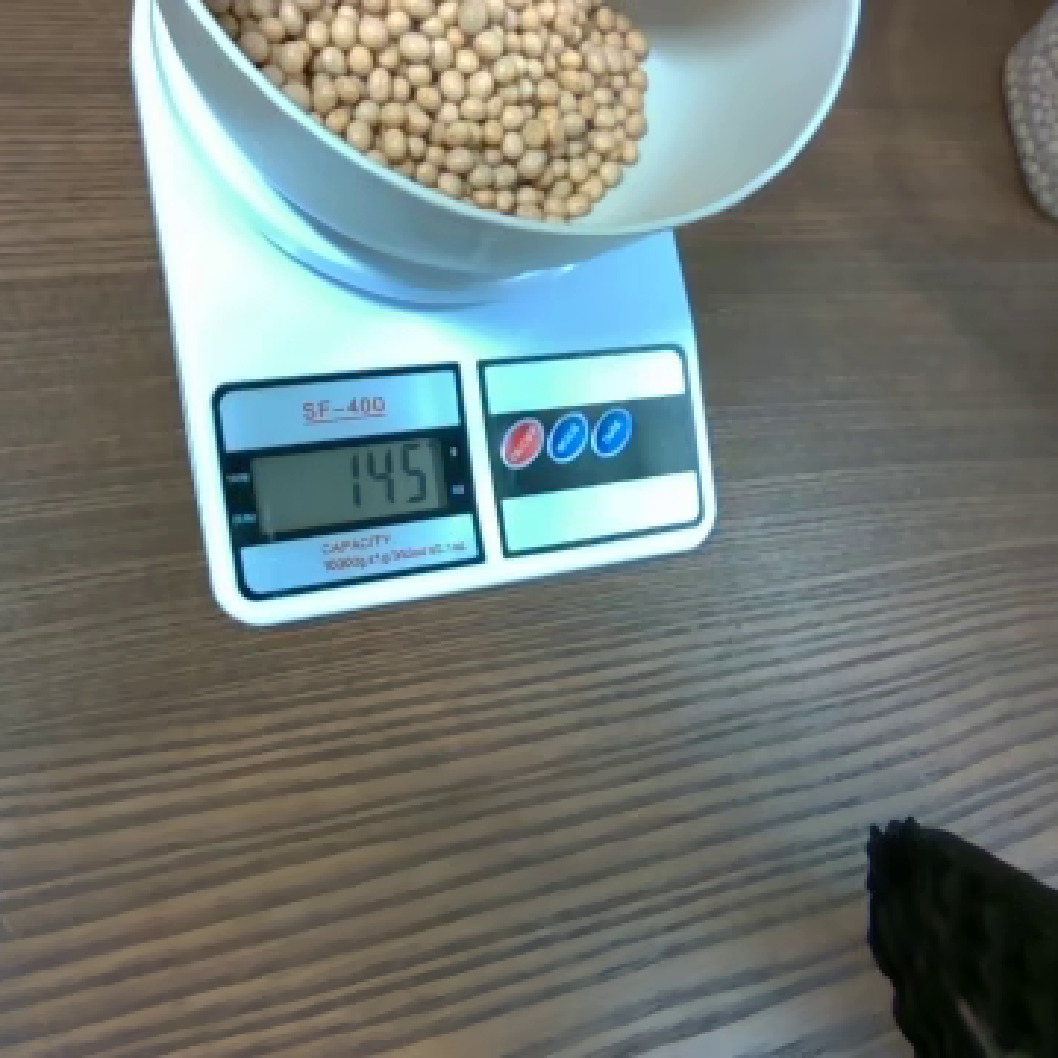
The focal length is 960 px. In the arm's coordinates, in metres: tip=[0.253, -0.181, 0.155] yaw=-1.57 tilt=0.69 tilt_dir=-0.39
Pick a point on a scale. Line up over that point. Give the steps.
Scale: pixel (454, 439)
Going straight down, the gripper lands at: (256, 760)
Gap right in the image ≈ 0.048 m
Gap up in the image ≈ 0.088 m
Image right, in the arm's axes = (cos(yaw), sin(yaw)) = (cos(-1.57), sin(-1.57)) = (0.001, -1.000)
Image up, in the arm's axes = (-sin(yaw), cos(yaw)) = (1.000, 0.001)
Move = gap right * image right + gap up * image up = 0.048 * (0.001, -1.000) + 0.088 * (1.000, 0.001) = (0.088, -0.048) m
New position = tip + move = (0.253, -0.181) + (0.088, -0.048) = (0.341, -0.229) m
Length of the move = sqrt(0.088^2 + (-0.048)^2) = 0.100 m
Lined up to begin with (within 0.02 m)? 0.100 >= 0.02, so no
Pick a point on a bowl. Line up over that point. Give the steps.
Bowl: pixel (747, 63)
Going straight down, the gripper lands at: (256, 760)
Gap right in the image ≈ 0.107 m
Gap up in the image ≈ 0.178 m
Image right, in the arm's axes = (cos(yaw), sin(yaw)) = (cos(-1.57), sin(-1.57)) = (0.001, -1.000)
Image up, in the arm's axes = (-sin(yaw), cos(yaw)) = (1.000, 0.001)
Move = gap right * image right + gap up * image up = 0.107 * (0.001, -1.000) + 0.178 * (1.000, 0.001) = (0.178, -0.107) m
New position = tip + move = (0.253, -0.181) + (0.178, -0.107) = (0.431, -0.288) m
Length of the move = sqrt(0.178^2 + (-0.107)^2) = 0.208 m
Lined up to begin with (within 0.02 m)? 0.208 >= 0.02, so no
